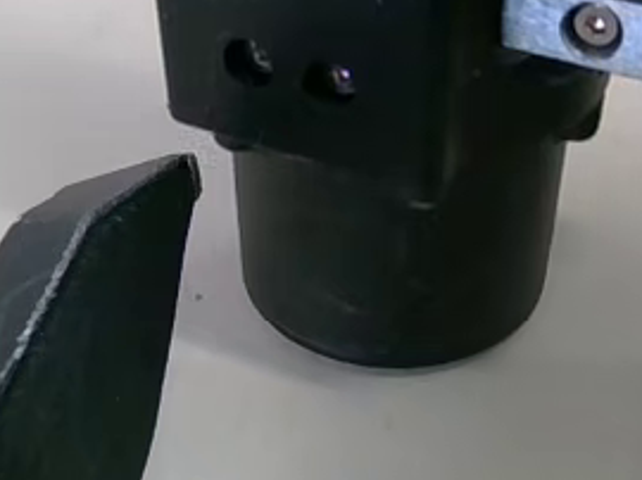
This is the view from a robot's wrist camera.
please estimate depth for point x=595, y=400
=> 5.0in
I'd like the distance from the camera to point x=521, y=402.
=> 5.0in
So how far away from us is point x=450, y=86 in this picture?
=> 3.5in
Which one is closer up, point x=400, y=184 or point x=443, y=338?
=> point x=400, y=184
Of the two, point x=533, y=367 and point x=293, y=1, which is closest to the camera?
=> point x=293, y=1
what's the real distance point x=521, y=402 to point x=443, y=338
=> 0.5in
